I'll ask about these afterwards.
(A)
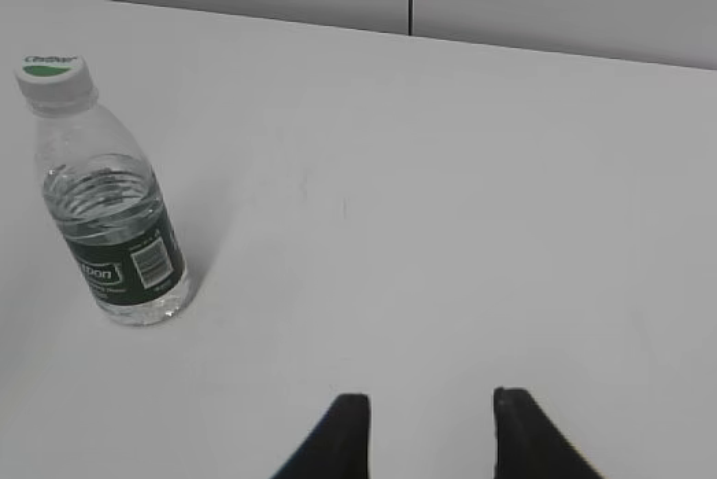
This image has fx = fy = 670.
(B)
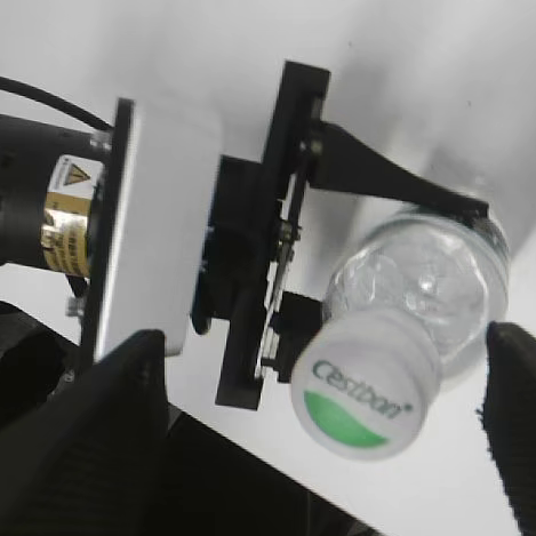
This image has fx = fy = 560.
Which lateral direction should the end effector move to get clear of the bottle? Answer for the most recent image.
left
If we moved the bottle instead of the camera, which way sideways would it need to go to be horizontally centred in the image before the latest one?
right
